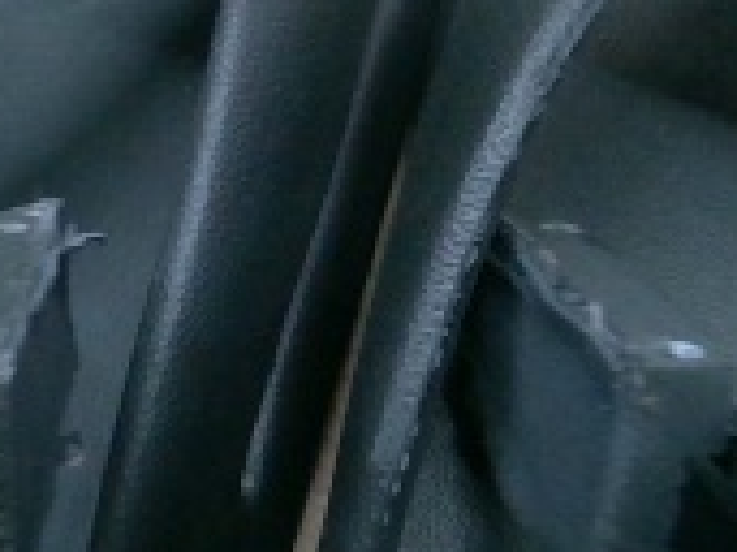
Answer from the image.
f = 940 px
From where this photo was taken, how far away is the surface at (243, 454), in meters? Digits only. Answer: 0.090
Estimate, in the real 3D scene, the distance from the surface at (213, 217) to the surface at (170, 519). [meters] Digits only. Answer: 0.028
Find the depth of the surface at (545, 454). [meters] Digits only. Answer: 0.087
